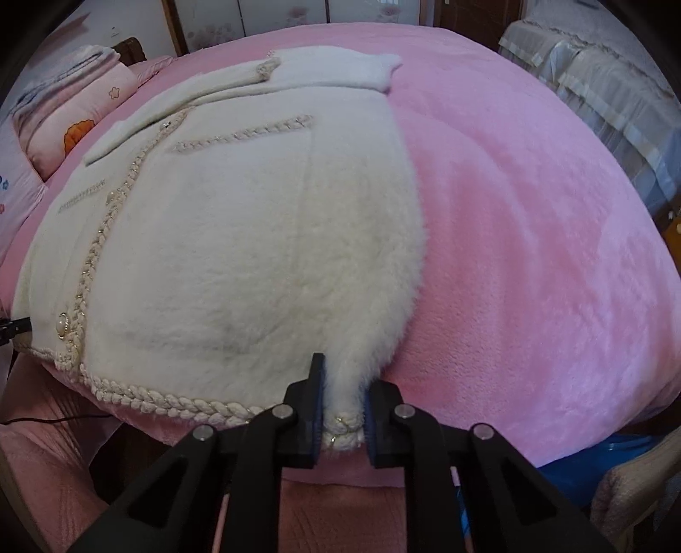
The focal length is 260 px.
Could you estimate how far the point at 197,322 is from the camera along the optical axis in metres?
0.11

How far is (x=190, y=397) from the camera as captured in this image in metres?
0.10

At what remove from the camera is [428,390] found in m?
0.10

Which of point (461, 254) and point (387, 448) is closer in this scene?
point (387, 448)

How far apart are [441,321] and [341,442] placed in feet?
0.23

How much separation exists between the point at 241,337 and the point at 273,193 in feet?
0.27

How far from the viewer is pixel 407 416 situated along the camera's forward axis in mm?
74

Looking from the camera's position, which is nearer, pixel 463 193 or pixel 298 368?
pixel 298 368

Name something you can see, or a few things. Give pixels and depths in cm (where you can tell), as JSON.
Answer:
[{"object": "cream fluffy jacket", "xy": [238, 221], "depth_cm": 13.0}, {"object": "pale frilled cover", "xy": [596, 85]}, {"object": "pink bed", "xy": [531, 238], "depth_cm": 12.5}]

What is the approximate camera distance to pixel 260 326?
10.9cm

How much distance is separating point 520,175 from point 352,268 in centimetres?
16.3

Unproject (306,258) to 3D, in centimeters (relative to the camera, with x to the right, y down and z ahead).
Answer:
(-1.6, -1.6, 12.0)

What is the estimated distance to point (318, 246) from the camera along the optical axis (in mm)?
122

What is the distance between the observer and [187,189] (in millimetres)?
147

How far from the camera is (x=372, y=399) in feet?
0.28

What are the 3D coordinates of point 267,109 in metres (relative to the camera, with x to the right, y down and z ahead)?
(-0.069, -0.173, 0.194)

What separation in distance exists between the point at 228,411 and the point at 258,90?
326 mm

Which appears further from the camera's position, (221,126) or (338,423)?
(221,126)
